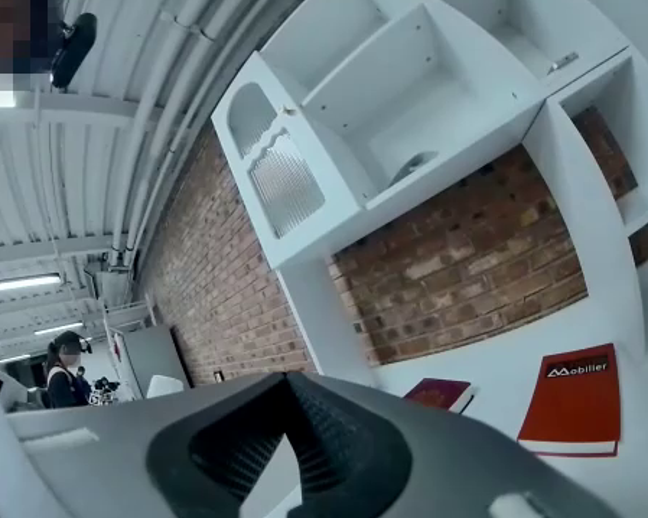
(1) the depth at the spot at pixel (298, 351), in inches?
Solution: ~39.0 inches.
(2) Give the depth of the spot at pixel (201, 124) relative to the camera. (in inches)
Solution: ~49.5 inches.
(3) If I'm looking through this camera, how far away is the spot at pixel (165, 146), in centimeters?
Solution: ~125.2 centimeters.
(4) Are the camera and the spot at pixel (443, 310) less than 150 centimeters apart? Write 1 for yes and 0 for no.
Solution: 1
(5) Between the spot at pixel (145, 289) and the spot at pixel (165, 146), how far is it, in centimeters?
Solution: ~224.2 centimeters.
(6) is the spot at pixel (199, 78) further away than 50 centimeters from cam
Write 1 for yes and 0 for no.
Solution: 1
